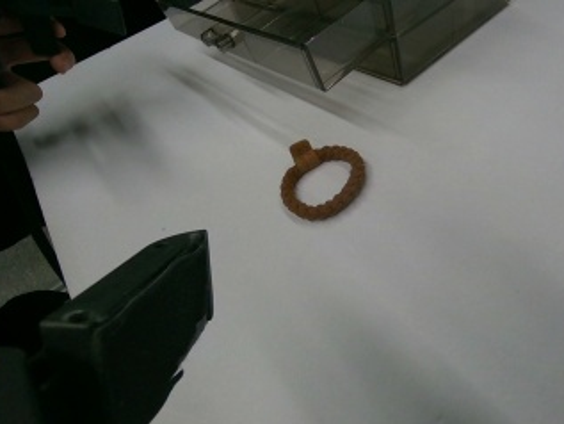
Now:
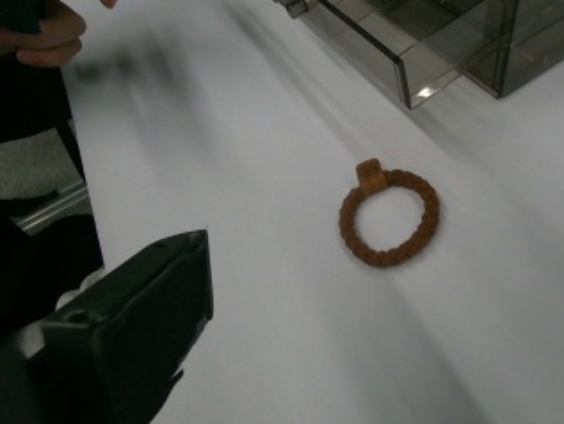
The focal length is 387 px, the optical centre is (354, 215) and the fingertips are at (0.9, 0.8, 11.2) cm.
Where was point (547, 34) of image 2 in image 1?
[425, 30]
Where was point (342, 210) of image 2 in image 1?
[282, 185]
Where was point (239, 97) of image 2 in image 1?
[186, 129]
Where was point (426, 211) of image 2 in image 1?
[352, 168]
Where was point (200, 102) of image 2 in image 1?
[152, 138]
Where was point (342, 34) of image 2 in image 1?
[265, 58]
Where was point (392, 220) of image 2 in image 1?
[326, 183]
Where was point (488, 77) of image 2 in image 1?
[390, 72]
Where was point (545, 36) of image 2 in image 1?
[424, 31]
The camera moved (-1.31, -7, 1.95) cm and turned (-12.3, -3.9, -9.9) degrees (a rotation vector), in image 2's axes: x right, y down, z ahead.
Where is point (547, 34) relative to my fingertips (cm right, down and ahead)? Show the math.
In image 1: (425, 30)
Lens distortion: small
Without the rotation = (425, 30) rotated by (12.3, 3.9, 9.9) degrees = (508, -69)
Parallax in y = -69 - 34 = -103 px
Pixels from centre = -69 - 215 = -284 px
Depth = (focal length * move down - pixels from centre * move ahead) / parallax = (387 * (-7) - (-284) * 1.95) / (-103) = (-2709 - (-553.8)) / (-103) = -2155.2 / (-103) = 20.9 cm
Right of the camera = (x - centre x) * depth / focal length = (547 - 354) * 20.9 / 387 = 10.4 cm
Down from the camera = (y - centre y) * depth / focal length = (34 - 215) * 20.9 / 387 = -9.8 cm
From the fingertips = (right, down, depth) - fingertips = (10.4, -9.8, 20.9) - (0.9, 0.8, 11.2) = (9.5, -10.6, 9.7) cm
Between the fingers? no
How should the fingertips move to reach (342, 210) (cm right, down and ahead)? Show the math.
In image 1: (282, 185)
Lens distortion: small
Without the rotation = (282, 185) rotated by (12.3, 3.9, 9.9) degrees = (320, 89)
Parallax in y = 89 - 210 = -121 px
Pixels from centre = 89 - 215 = -126 px
Depth = (focal length * move down - pixels from centre * move ahead) / parallax = (387 * (-7) - (-126) * 1.95) / (-121) = (-2709 - (-245.7)) / (-121) = -2463.3 / (-121) = 20.4 cm
Right of the camera = (x - centre x) * depth / focal length = (342 - 354) * 20.4 / 387 = -0.6 cm
Down from the camera = (y - centre y) * depth / focal length = (210 - 215) * 20.4 / 387 = -0.3 cm
From the fingertips = (right, down, depth) - fingertips = (-0.6, -0.3, 20.4) - (0.9, 0.8, 11.2) = (-1.5, -1.1, 9.2) cm
Between the fingers? no
